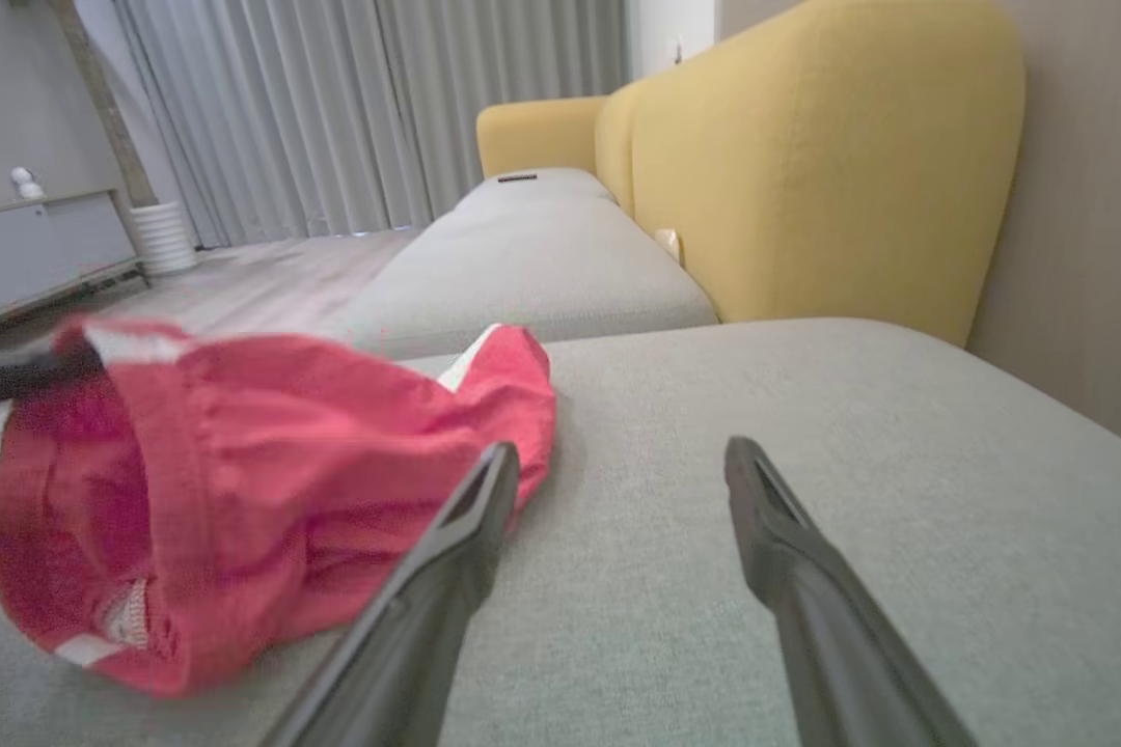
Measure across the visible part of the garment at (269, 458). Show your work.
Real span ≈ 13.4 cm
Edge pixels: (267, 648), (271, 334)
Span in the image = √((271 − 267)² + (648 − 334)²) = 314 px
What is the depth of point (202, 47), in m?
3.04
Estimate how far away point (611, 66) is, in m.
3.35
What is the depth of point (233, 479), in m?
0.18
